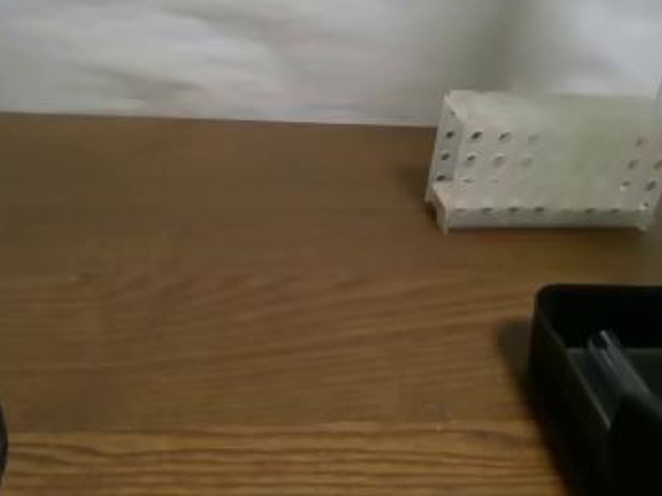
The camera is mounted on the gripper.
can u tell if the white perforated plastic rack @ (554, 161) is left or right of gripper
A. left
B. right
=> B
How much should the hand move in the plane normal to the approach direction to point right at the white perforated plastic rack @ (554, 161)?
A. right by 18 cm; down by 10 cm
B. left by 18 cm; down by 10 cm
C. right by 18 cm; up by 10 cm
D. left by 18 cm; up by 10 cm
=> A
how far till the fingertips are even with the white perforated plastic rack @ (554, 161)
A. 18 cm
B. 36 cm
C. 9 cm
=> B
